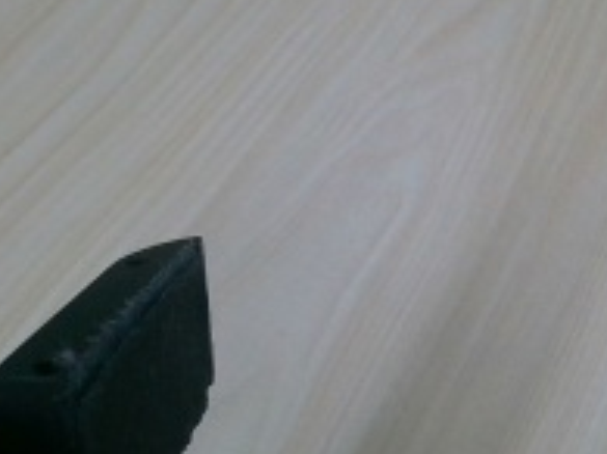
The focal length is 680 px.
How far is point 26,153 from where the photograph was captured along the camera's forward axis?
26.9 cm

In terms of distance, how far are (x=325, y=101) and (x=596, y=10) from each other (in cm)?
12.1

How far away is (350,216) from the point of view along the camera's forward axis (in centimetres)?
23.9

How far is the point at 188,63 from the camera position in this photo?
0.919 feet

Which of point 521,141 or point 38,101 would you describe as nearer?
point 521,141

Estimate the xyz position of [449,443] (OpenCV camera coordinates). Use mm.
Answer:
(44, 66, 200)

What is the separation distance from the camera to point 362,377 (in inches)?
8.37

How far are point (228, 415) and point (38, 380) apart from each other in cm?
15.3

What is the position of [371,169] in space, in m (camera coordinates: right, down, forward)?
(0.026, -0.021, 0.246)

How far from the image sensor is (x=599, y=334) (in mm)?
207

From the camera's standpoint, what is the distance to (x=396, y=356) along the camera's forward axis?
0.21 m

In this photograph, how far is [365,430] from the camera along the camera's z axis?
205 mm

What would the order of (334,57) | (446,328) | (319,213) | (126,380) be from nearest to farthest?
(126,380), (446,328), (319,213), (334,57)

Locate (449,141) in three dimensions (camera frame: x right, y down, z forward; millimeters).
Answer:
(55, -32, 247)

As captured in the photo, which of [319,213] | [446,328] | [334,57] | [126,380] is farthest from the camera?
[334,57]

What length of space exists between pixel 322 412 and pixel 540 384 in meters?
0.07

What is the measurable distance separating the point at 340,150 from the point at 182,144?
59 mm

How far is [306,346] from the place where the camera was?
0.720ft

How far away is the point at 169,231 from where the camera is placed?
0.804 feet

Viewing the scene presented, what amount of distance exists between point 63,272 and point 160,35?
4.18 inches

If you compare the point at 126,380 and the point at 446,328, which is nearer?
the point at 126,380

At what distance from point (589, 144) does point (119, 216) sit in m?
0.17
